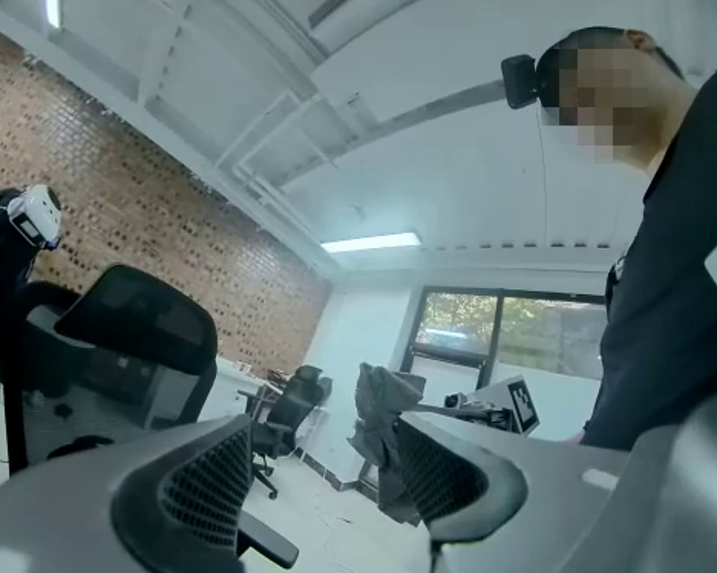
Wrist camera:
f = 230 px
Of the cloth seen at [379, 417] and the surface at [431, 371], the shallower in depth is the cloth seen at [379, 417].
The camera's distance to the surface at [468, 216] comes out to 220cm.
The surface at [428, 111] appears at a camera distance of 139cm.
